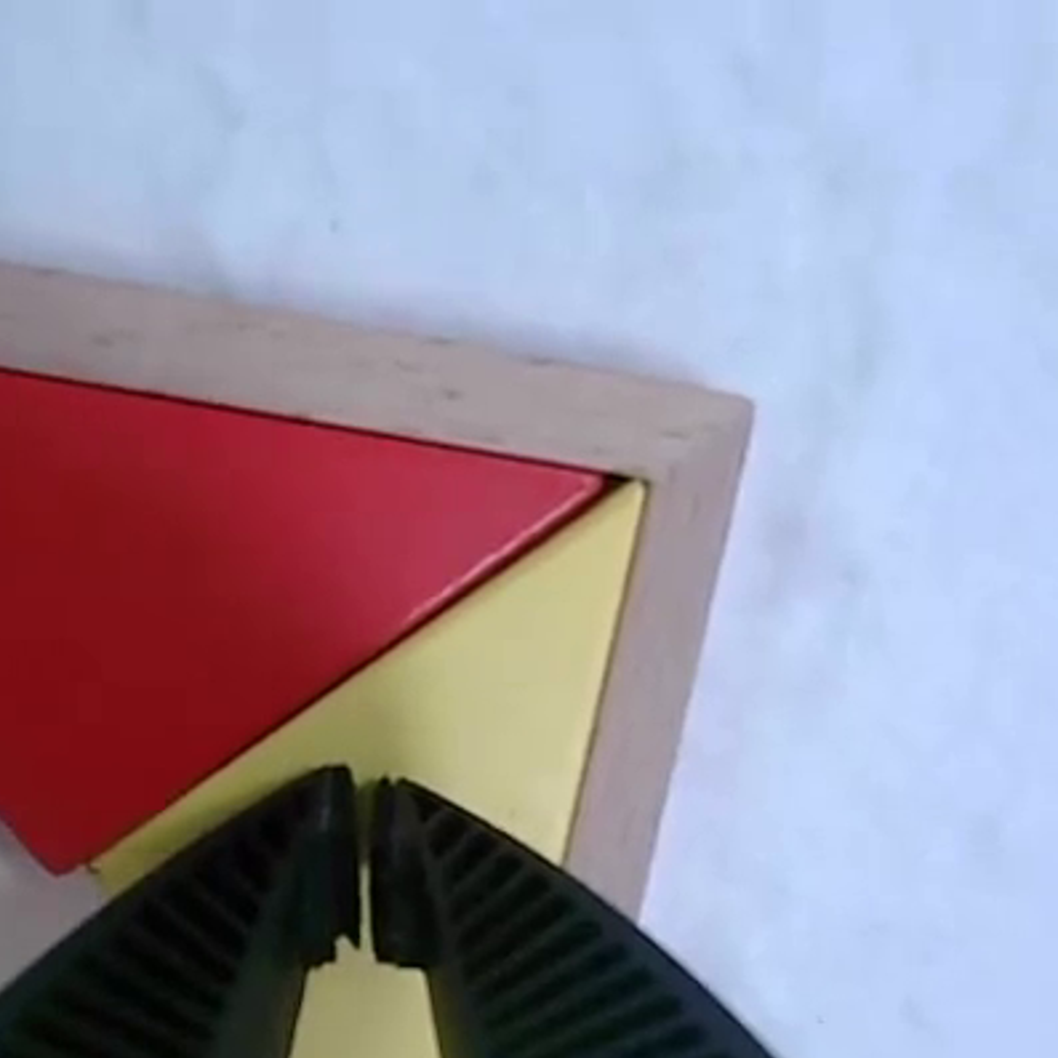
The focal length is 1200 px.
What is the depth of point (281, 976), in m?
0.11
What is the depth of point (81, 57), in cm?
11.5
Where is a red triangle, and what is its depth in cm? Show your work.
Position in the image: (99, 584)
Edges: (13, 830), (90, 388)
Span in the image = √((90 − 13)² + (830 − 388)²) = 449 px
Real span ≈ 4.6 cm
Depth = focal length × real span ÷ span in the image = 1200 × 4.6 ÷ 449 = 12.3 cm
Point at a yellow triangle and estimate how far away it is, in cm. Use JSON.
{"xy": [473, 707], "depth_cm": 12.9}
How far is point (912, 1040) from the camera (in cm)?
14.7
